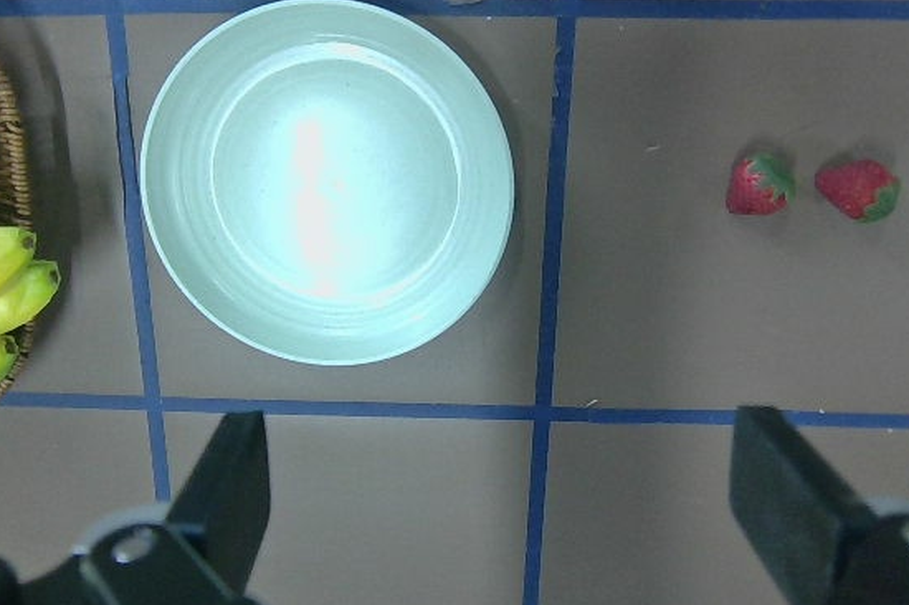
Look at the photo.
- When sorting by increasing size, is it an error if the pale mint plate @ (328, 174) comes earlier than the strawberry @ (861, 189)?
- Yes.
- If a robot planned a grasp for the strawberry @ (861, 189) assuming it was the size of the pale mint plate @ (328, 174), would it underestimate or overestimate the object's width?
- Overestimate.
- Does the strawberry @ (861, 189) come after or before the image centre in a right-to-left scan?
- Before.
